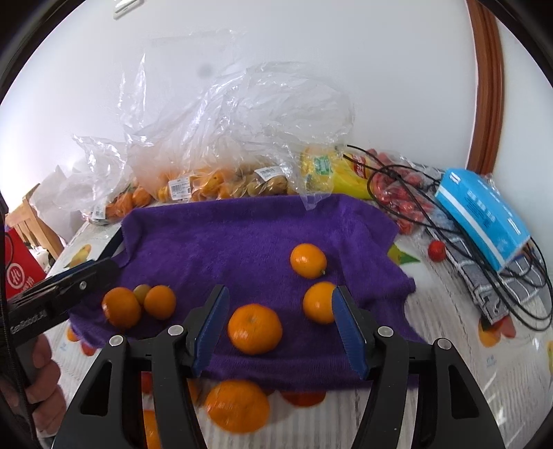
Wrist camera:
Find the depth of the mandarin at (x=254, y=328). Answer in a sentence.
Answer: Looking through the camera, the mandarin at (x=254, y=328) is about 14.2 cm away.
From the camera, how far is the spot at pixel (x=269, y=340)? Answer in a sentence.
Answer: Along the camera's viewing axis, the spot at pixel (x=269, y=340) is 14.1 cm out.
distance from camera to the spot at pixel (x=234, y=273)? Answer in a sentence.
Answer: The spot at pixel (x=234, y=273) is at a depth of 22.1 cm.
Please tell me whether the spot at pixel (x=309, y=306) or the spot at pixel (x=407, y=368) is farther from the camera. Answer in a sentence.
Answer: Looking at the spot at pixel (x=309, y=306) and the spot at pixel (x=407, y=368), the one further back is the spot at pixel (x=309, y=306).
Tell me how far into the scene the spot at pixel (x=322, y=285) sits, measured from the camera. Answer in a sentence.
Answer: The spot at pixel (x=322, y=285) sits 16.8 cm from the camera.
